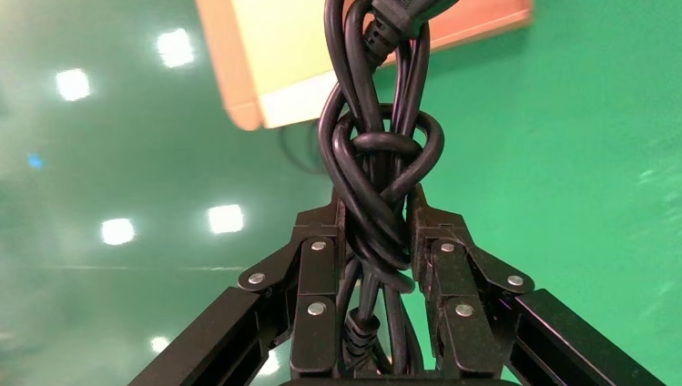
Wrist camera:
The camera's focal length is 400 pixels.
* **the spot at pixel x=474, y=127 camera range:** 40.4 cm
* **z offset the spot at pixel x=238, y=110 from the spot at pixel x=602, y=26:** 8.0 cm
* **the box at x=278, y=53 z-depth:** 39.4 cm
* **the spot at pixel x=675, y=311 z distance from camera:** 37.8 cm
